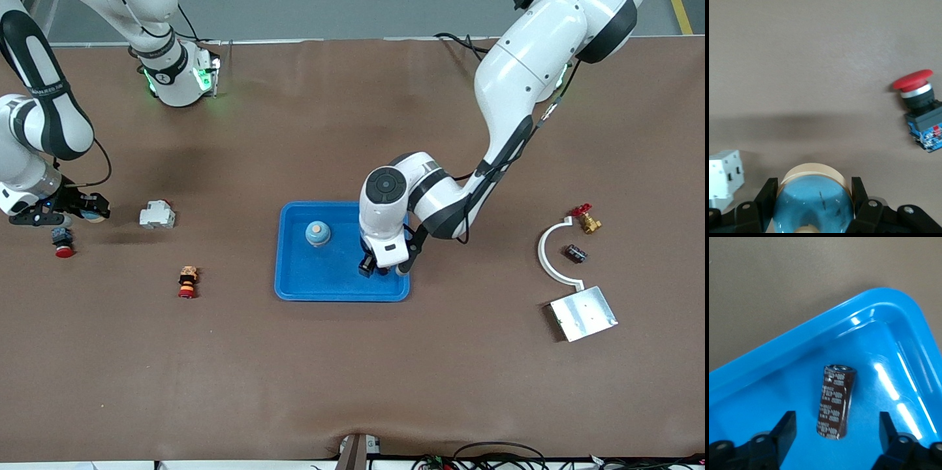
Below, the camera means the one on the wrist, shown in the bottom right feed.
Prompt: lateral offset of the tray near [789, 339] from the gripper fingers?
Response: Left: 3.6 cm

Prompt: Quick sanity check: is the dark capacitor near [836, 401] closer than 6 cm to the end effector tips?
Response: Yep

